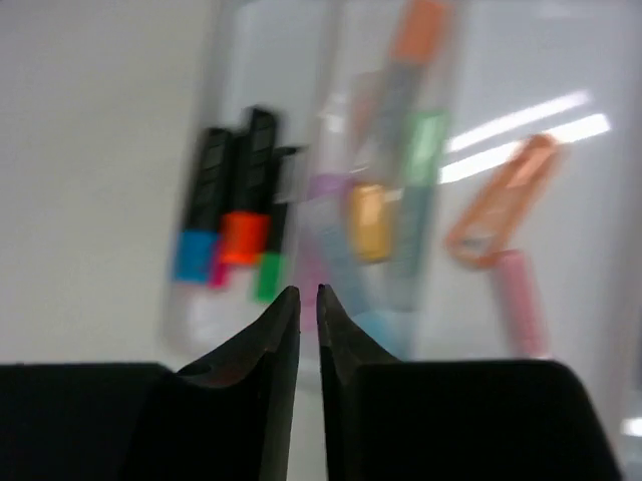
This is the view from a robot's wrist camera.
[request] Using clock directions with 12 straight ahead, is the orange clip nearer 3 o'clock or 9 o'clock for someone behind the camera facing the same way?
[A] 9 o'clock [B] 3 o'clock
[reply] B
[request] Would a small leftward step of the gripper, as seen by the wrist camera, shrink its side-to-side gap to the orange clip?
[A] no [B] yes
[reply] A
